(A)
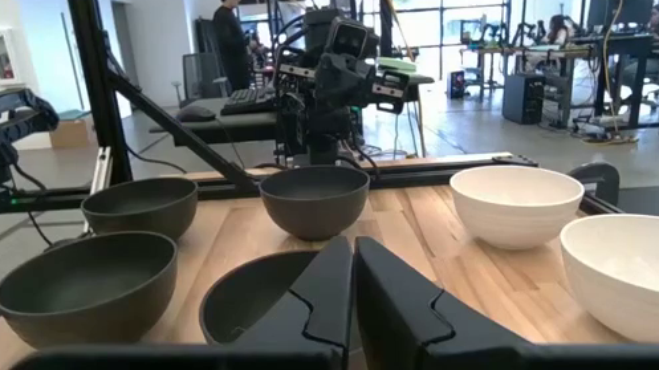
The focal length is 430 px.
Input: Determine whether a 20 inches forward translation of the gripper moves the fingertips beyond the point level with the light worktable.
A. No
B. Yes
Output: B
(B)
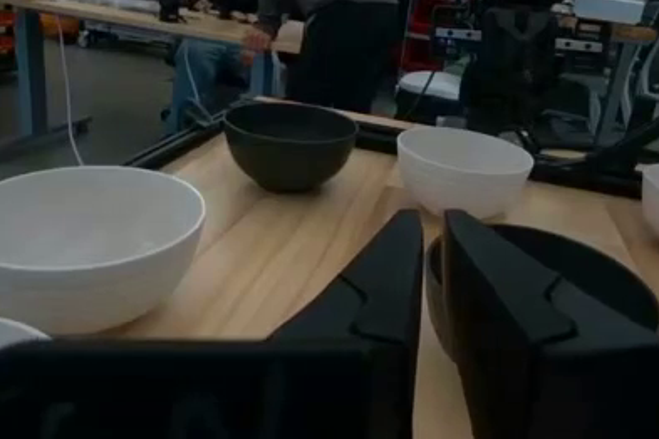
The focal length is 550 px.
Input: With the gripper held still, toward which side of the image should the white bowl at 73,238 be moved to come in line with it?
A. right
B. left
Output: A
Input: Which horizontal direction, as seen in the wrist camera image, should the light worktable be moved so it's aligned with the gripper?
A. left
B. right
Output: B
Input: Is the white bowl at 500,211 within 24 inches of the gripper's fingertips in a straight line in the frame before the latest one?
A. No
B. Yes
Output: B
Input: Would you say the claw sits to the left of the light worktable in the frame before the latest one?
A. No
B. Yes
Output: B
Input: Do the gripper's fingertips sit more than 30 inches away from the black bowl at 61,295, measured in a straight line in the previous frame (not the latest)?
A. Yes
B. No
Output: B
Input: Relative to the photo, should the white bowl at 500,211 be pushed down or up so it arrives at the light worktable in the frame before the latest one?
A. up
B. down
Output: B
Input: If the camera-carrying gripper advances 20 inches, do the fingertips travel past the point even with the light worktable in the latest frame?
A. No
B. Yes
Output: B
